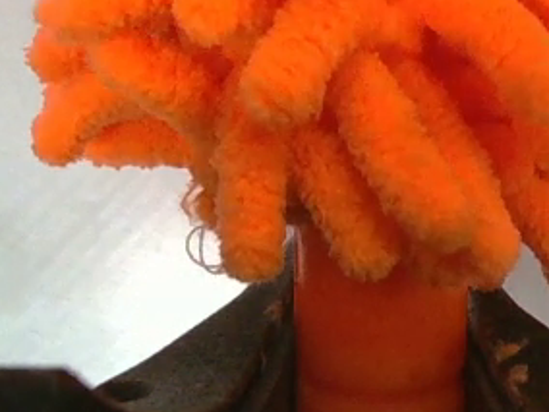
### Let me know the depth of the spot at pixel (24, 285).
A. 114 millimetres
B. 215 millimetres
B

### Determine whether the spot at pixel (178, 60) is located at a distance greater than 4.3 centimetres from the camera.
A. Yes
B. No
A

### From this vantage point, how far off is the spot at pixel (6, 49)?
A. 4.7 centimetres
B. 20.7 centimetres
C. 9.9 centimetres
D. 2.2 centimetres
B

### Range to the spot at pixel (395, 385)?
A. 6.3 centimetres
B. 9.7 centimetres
B

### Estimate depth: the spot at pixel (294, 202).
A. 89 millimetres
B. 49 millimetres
A

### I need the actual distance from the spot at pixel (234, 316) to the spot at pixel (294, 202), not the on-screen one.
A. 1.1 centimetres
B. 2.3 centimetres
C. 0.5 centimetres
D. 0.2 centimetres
B

